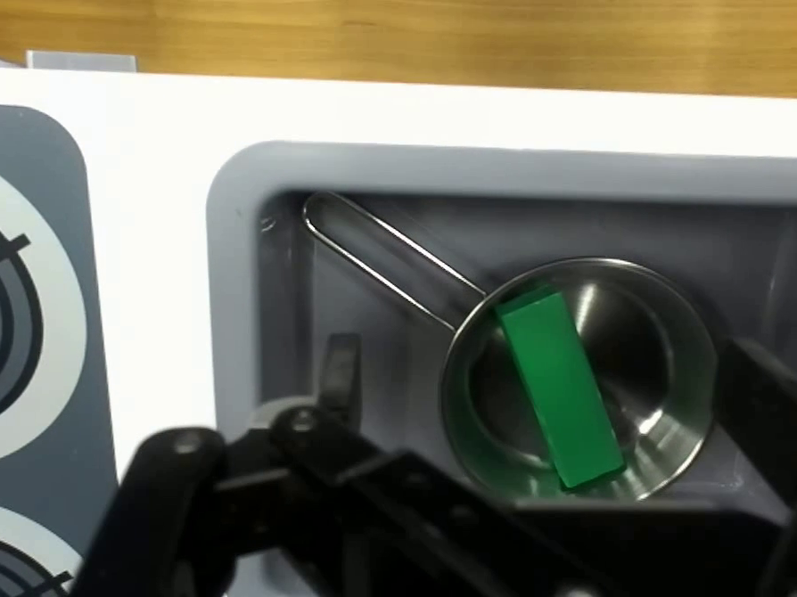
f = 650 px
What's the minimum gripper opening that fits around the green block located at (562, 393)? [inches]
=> 1.2 in.
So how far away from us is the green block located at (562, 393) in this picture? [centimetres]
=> 28.4 cm.
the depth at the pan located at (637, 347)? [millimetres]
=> 292 mm.
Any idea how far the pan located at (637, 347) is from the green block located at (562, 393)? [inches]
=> 1.6 in.
